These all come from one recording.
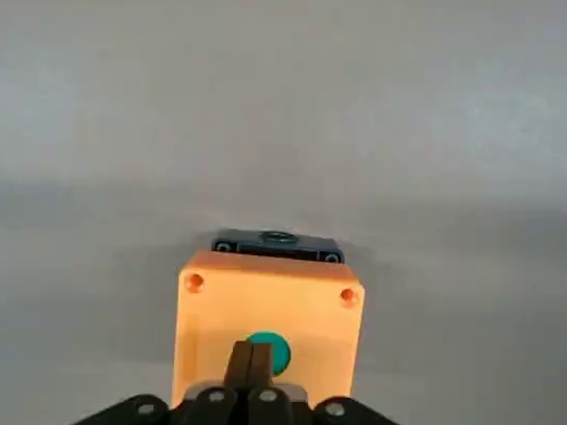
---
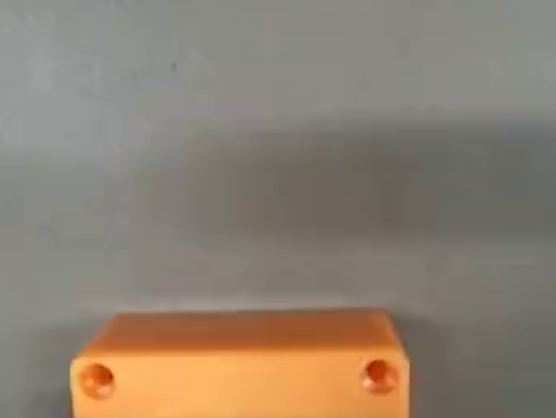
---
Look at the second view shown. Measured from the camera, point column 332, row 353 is 14.3 cm away.
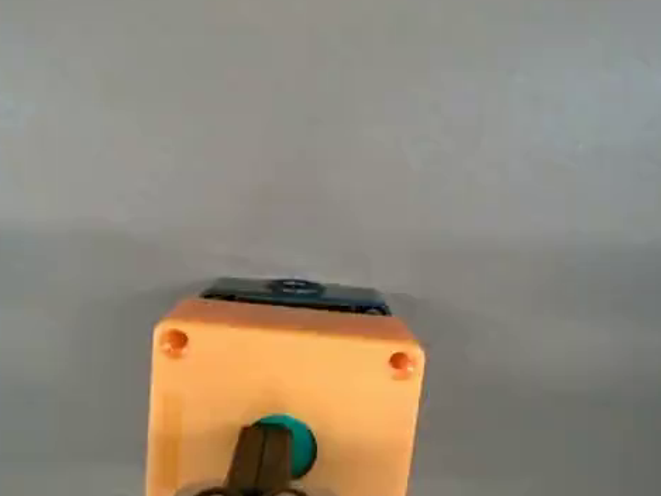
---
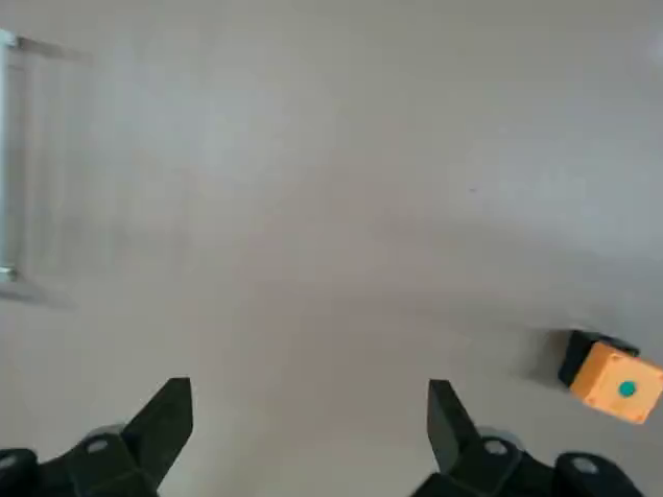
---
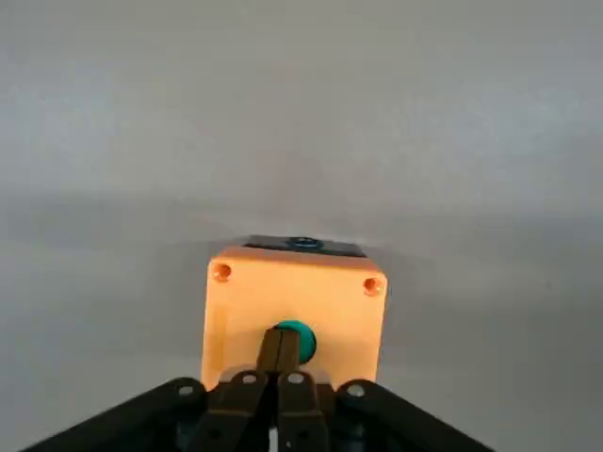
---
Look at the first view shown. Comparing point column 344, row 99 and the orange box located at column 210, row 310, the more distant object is point column 344, row 99.
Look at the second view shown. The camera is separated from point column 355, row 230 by 17.3 cm.
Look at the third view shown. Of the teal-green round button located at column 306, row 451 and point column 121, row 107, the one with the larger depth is point column 121, row 107.
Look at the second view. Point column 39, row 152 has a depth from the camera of 17.0 cm.
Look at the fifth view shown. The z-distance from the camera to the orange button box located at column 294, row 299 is 15.1 cm.
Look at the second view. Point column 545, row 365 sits 17.7 cm from the camera.
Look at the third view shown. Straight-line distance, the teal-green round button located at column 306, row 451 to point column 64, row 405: 12.9 cm.
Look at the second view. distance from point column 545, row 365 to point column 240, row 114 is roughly 10.8 cm
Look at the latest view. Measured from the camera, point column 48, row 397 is 24.3 cm away.
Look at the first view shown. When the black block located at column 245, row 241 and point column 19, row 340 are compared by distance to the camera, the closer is the black block located at column 245, row 241.
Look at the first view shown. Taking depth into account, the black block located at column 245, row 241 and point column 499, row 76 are 17.0 cm apart.
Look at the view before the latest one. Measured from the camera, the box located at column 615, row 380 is 47.1 cm away.
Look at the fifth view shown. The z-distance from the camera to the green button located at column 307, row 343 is 15.3 cm.
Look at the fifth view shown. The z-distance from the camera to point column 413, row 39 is 21.3 cm.
